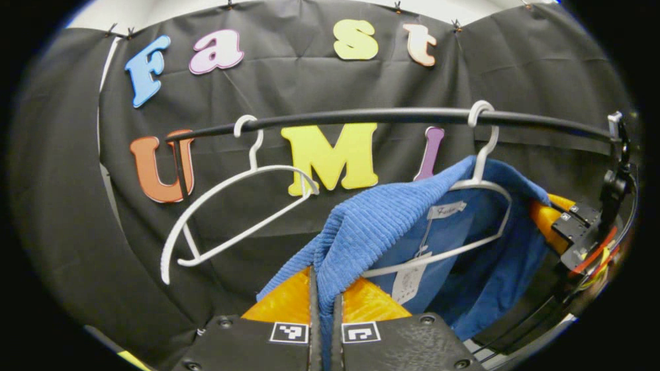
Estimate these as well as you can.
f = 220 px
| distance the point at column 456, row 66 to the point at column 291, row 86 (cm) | 79.1 |
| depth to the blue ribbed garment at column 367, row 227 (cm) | 11.8 |
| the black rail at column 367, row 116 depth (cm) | 19.9 |
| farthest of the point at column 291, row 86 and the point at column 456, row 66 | point at column 456, row 66 |
